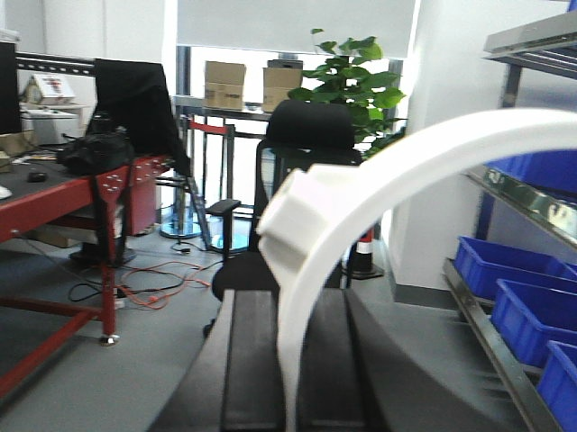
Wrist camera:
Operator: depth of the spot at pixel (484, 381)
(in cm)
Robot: About 187.8 centimeters from the camera.
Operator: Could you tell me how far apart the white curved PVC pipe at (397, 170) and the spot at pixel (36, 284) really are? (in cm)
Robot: It comes to 269.9 centimeters.
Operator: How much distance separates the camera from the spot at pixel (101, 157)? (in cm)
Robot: That's 173.4 centimeters.
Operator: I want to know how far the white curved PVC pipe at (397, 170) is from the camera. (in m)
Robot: Depth: 0.080 meters.
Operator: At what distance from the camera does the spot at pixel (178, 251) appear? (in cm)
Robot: 293.4 centimeters.
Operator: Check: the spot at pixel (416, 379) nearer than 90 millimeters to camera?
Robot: Yes
